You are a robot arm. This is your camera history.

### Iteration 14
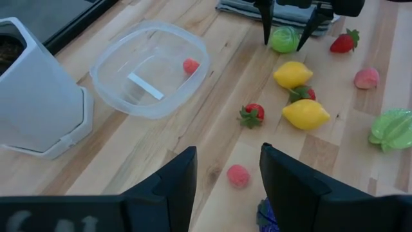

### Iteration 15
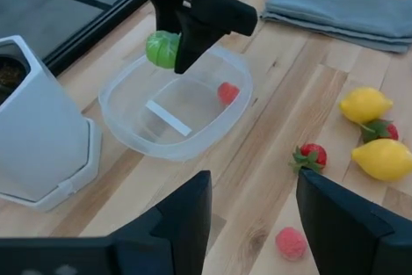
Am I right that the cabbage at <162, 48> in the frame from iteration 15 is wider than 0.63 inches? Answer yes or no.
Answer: Yes
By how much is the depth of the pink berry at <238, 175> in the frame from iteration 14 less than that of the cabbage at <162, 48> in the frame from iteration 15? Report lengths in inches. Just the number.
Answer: 2.5
